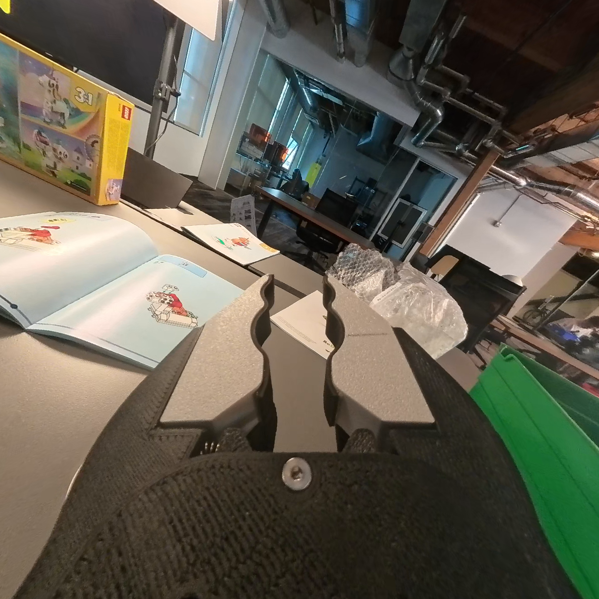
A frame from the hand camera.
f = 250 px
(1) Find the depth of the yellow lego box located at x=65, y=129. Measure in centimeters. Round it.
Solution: ~32 centimeters
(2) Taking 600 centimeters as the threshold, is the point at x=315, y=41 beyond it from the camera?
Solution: no
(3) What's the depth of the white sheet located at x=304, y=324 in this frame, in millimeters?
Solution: ~337 millimeters
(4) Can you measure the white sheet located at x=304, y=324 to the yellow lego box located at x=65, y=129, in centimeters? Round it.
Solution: ~40 centimeters
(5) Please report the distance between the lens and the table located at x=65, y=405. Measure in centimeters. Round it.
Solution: ~14 centimeters
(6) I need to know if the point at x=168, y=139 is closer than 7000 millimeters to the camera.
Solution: yes
